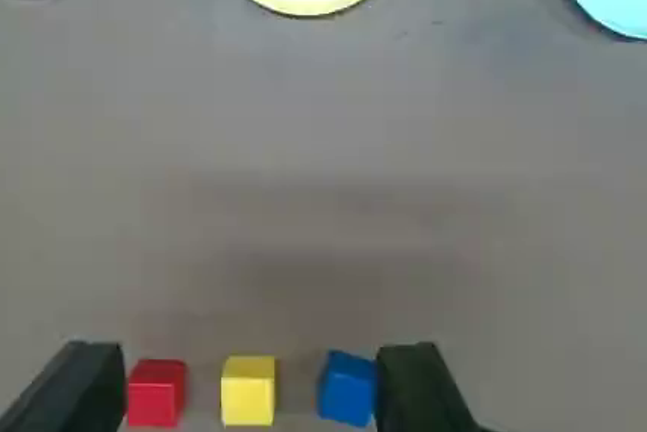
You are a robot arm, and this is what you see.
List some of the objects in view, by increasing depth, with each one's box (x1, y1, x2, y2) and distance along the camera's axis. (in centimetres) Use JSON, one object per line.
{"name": "blue cube", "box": [318, 350, 376, 427], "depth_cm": 55.7}
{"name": "yellow cube", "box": [221, 356, 276, 426], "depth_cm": 55.9}
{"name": "red cube", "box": [127, 359, 188, 429], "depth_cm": 56.3}

